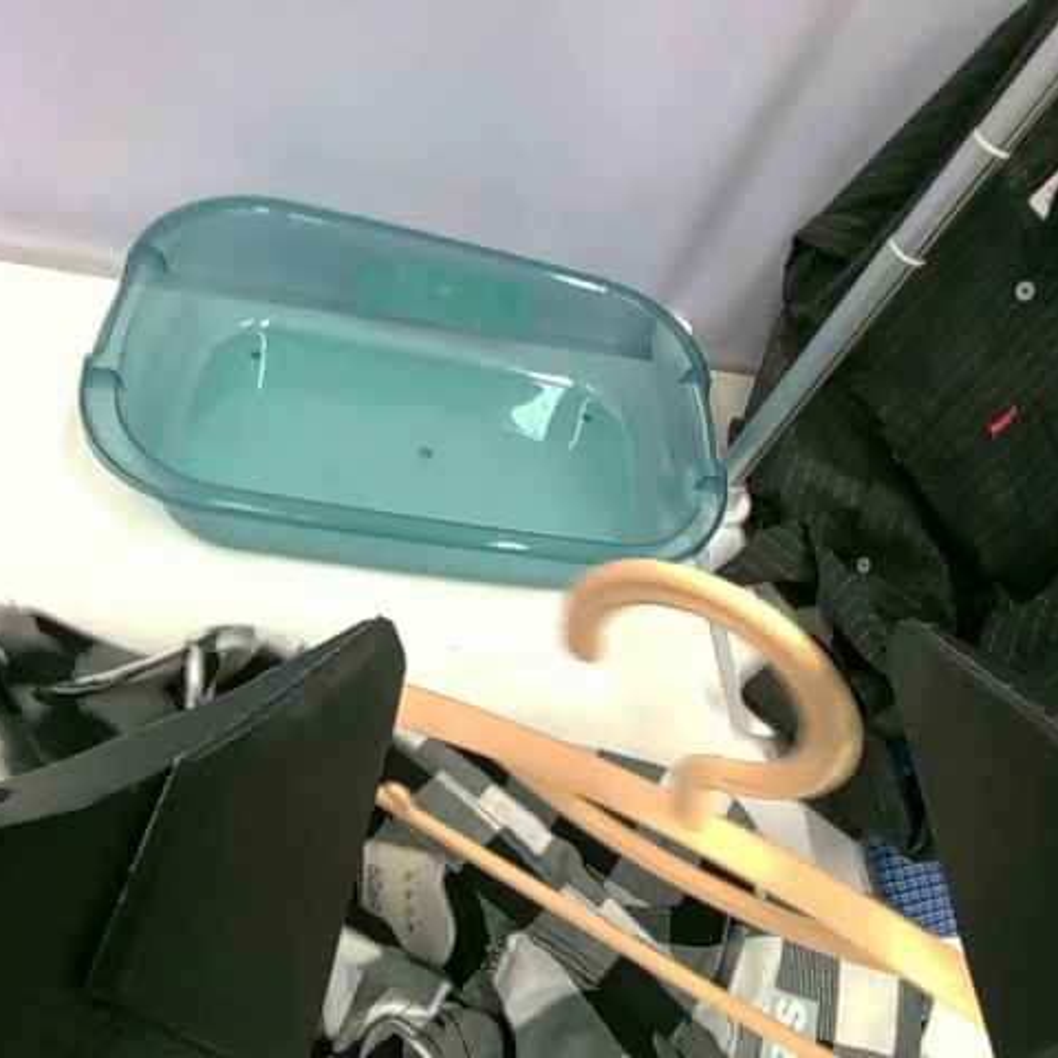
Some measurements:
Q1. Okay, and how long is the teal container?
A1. 0.366 metres.

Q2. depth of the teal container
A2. 0.595 metres.

